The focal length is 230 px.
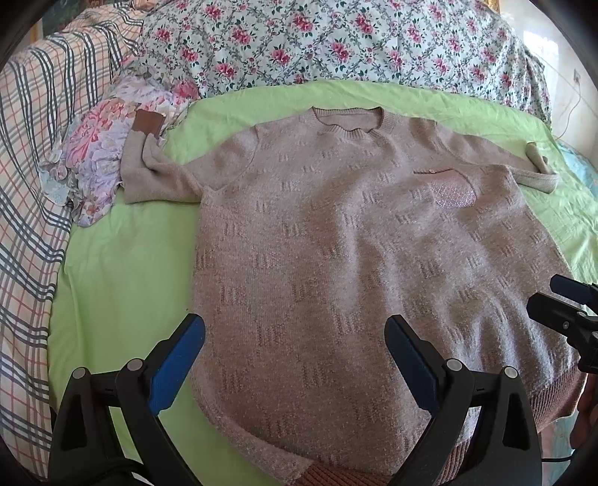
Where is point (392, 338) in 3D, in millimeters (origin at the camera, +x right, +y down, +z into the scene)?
(45, 41, 95)

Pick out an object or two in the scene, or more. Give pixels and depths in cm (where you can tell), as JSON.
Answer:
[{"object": "plaid blanket", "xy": [30, 187]}, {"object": "flowered quilt", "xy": [336, 41]}, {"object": "crumpled floral cloth", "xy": [108, 150], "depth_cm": 32.2}, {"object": "green sheet", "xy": [123, 269], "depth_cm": 22.9}, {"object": "beige knit sweater", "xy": [336, 243], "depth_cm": 22.3}, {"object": "sparkly chest pocket", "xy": [452, 191], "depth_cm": 25.8}]

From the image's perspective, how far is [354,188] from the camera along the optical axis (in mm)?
267

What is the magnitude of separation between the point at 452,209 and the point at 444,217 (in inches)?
0.94

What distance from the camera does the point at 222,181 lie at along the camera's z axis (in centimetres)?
31.6

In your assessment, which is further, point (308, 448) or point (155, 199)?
point (155, 199)

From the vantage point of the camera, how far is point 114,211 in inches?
12.14

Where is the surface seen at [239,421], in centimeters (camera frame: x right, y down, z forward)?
(-4.2, 12.9, 13.6)

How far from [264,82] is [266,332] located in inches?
22.51

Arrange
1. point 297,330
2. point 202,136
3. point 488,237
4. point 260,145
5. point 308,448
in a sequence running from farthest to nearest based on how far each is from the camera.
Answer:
1. point 202,136
2. point 260,145
3. point 488,237
4. point 297,330
5. point 308,448

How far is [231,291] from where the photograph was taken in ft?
0.67

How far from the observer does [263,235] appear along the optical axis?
240mm

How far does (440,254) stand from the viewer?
0.685ft

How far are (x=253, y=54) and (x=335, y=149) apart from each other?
367 millimetres

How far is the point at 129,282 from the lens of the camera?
0.22 metres

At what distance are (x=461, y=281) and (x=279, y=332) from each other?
7.23 inches

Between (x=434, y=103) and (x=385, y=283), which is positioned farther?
(x=434, y=103)

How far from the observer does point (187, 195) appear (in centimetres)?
29.2
